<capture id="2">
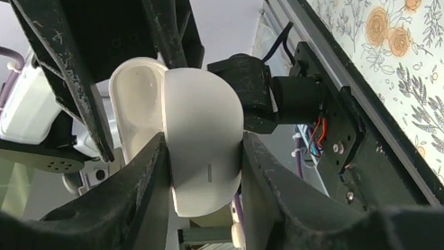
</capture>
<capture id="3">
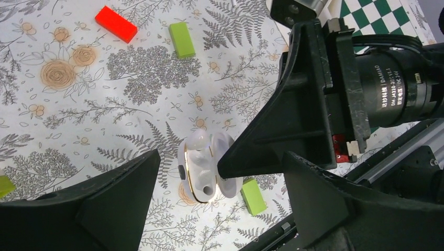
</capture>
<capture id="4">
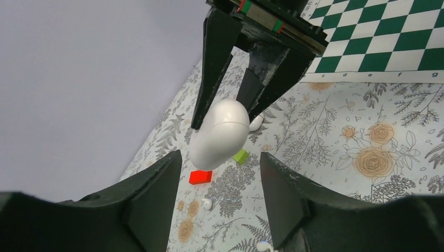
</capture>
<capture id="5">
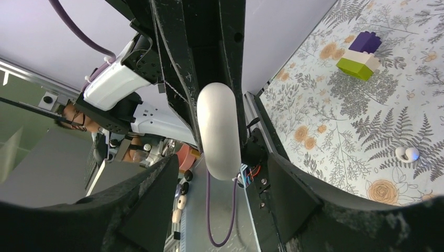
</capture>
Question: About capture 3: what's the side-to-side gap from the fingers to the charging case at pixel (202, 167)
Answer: 0.014 m left

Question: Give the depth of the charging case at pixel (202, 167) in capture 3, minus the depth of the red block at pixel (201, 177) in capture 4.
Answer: -0.270 m

